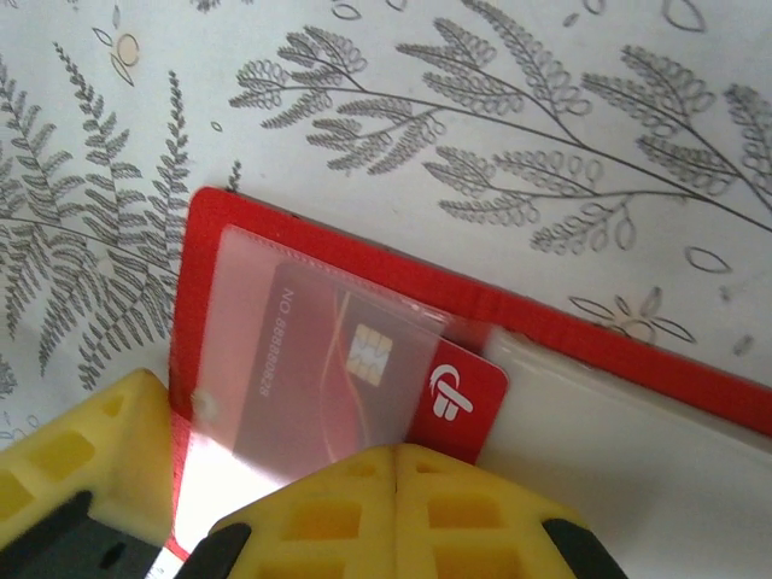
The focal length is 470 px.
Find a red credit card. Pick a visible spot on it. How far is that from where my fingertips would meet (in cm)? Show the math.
Where the fingertips would meet: at (395, 468), depth ≈ 9.3 cm
Red credit card: at (465, 389), depth ≈ 8.8 cm
Ahead = object depth − fingertip depth = 8.8 − 9.3 = -0.5 cm
Right of the fingertips ≈ 1.3 cm
Down from the fingertips ≈ -1.7 cm
Total distance = √(ahead² + right² + down²) = √((-0.5)² + 1.3² + (-1.7)²) = 2.2 cm
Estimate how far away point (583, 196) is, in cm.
7.9
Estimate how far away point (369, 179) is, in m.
0.095
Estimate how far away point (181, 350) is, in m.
0.123
